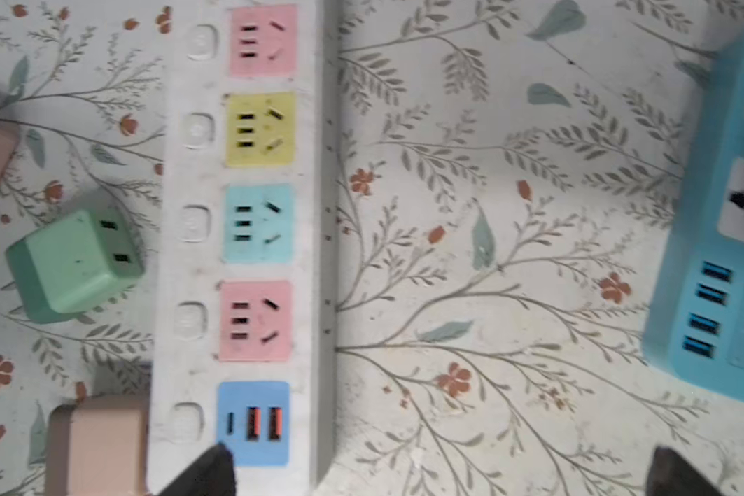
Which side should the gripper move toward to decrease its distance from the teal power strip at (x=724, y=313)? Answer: Right
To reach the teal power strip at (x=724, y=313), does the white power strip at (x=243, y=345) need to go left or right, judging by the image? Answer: Right
